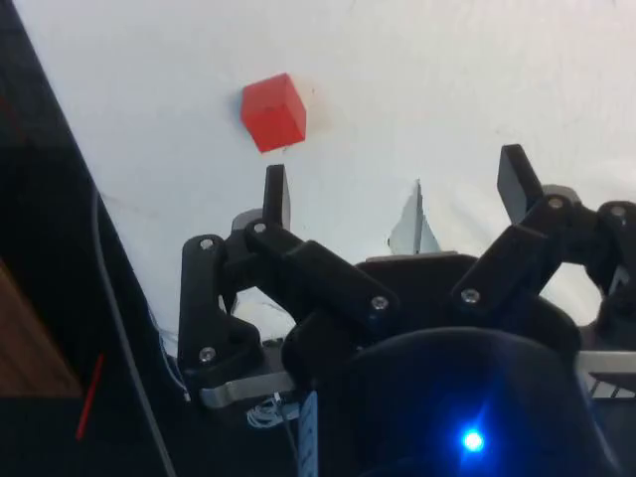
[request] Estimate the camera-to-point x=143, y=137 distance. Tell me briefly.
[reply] About 26 inches from the camera.
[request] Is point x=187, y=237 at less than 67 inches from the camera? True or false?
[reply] true
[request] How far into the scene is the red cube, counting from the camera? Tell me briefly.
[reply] Roughly 22 inches.
